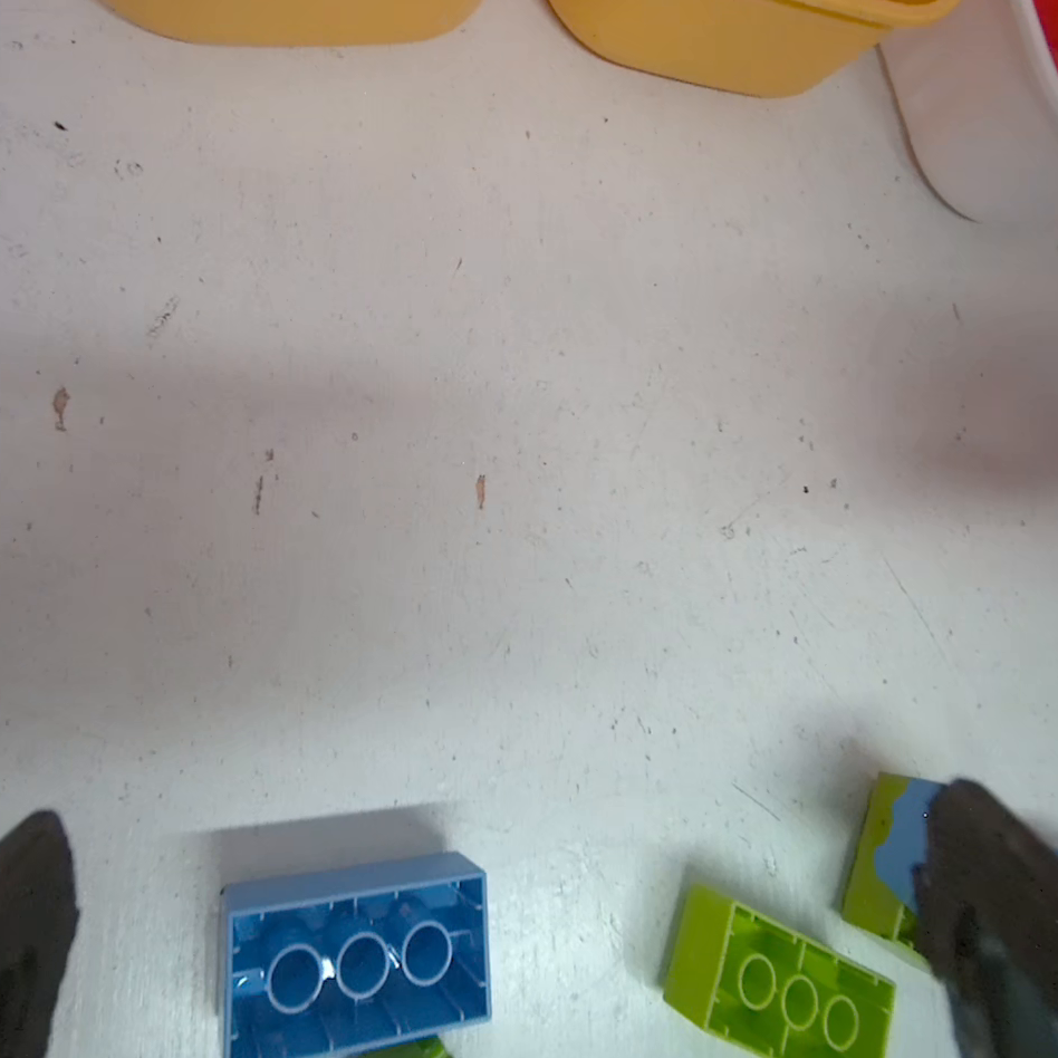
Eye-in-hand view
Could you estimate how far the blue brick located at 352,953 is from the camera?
Approximately 18.1cm
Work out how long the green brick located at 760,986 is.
Approximately 6.9cm
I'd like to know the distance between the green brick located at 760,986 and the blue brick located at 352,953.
Approximately 12.1cm
